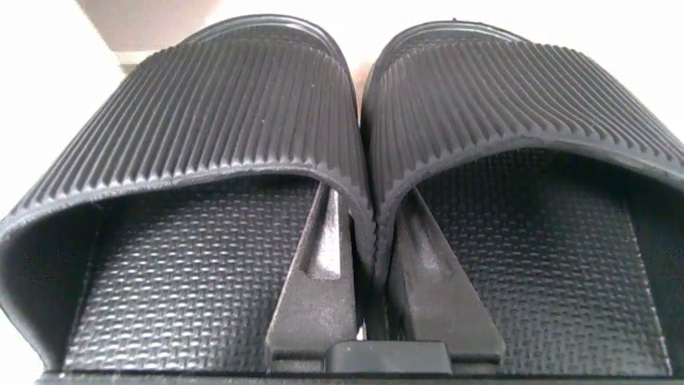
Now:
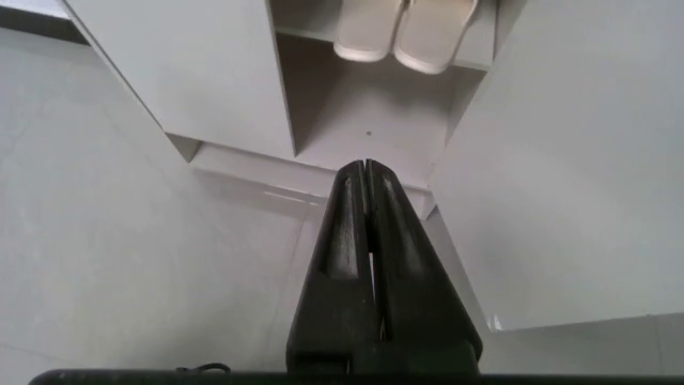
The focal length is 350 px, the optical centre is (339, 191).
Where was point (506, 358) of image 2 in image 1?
out of view
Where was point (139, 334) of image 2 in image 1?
out of view
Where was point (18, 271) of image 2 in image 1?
out of view
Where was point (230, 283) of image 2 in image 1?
out of view
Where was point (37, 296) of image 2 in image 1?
out of view
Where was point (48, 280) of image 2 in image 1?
out of view
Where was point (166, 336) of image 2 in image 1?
out of view
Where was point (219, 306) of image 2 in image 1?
out of view
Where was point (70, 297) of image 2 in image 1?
out of view
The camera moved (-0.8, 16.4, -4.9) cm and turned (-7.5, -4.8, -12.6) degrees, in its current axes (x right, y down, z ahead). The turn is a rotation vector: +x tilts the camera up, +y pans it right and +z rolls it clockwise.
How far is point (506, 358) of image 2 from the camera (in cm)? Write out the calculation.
Same point in image 1: out of view, so can't triangulate
Depth by eye ≈ 67.8 cm
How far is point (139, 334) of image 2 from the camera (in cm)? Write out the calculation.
Same point in image 1: out of view, so can't triangulate
Depth by eye ≈ 74.3 cm
